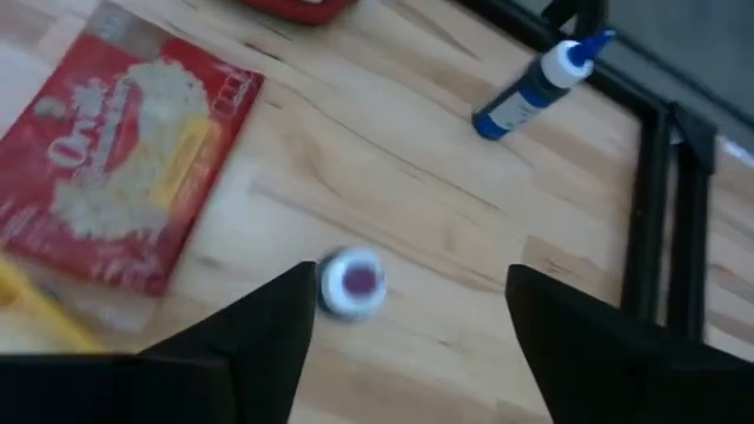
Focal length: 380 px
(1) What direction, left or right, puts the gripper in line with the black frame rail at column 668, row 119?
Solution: Right.
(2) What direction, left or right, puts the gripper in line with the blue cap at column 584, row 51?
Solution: Right.
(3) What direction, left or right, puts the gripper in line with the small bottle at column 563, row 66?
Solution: Right.
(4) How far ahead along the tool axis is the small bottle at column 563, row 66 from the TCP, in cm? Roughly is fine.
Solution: About 17 centimeters.
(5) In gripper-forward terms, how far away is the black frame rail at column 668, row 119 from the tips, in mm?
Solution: About 311 millimeters.
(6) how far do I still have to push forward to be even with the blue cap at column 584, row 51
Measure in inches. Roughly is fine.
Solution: About 7 inches.
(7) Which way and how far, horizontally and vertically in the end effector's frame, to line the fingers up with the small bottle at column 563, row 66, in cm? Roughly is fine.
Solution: 11 centimeters right and 6 centimeters up.
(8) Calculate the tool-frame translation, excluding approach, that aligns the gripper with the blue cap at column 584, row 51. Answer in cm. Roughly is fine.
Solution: 12 centimeters right and 7 centimeters up.
